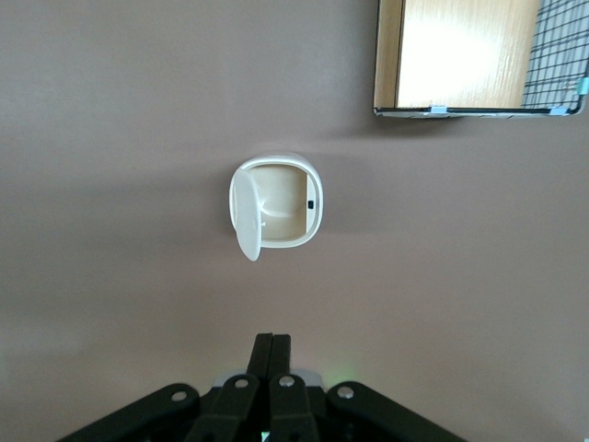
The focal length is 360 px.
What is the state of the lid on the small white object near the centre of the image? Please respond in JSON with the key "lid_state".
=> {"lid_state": "open"}
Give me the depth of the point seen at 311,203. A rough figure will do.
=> 498 millimeters
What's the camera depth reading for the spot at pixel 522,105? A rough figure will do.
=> 460 millimeters
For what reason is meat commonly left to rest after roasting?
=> Resting allows the meat to retain more of its juices when it is carved.
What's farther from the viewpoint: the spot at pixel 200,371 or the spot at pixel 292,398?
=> the spot at pixel 200,371
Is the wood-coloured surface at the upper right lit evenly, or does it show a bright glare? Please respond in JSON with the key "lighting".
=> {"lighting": "bright glare"}
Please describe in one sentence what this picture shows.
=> A small white container with a hinged lid sits on a plain greyish-beige surface, with a black gripper at the bottom edge and part of a wire-mesh basket with a wooden-looking panel at the upper right.
